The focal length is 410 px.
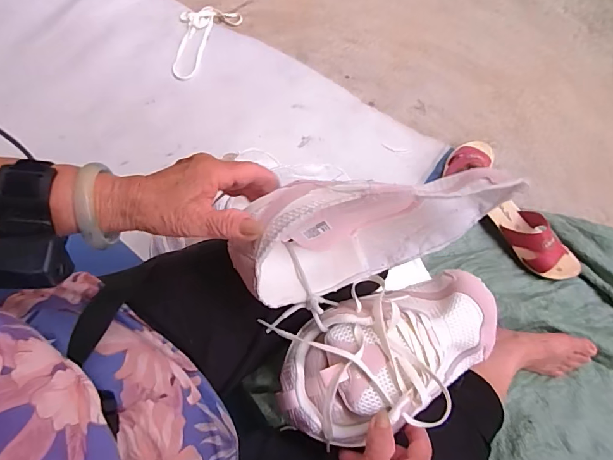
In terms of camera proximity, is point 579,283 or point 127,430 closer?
point 127,430

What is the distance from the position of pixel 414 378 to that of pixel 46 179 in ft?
1.12

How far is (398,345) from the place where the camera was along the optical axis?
0.38 meters

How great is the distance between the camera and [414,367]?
14.93 inches

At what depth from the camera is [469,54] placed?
1039 millimetres

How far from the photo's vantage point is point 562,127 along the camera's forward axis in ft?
3.15

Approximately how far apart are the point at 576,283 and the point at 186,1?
1.19 m

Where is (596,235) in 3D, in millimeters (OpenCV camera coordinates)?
(562, 12, 803)

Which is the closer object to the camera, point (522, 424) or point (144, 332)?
point (144, 332)

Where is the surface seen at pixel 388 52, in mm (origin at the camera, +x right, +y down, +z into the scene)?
(202, -438, 1019)

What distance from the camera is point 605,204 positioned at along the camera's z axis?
0.87 metres

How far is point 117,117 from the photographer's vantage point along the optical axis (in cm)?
95.7

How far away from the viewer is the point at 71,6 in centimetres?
107.3

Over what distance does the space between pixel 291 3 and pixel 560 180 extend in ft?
2.62

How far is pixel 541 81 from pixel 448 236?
2.759 feet

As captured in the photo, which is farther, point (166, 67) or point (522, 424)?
point (166, 67)

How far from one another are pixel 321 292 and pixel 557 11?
1.16 meters

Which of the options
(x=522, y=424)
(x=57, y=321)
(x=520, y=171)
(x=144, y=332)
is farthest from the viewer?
(x=520, y=171)

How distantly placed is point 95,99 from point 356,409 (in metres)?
0.95

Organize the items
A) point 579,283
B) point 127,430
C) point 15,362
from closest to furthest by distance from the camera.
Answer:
1. point 15,362
2. point 127,430
3. point 579,283

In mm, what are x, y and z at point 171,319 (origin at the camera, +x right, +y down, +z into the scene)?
(-129, 85, 386)

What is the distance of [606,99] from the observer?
985mm

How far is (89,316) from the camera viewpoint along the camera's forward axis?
0.33 m
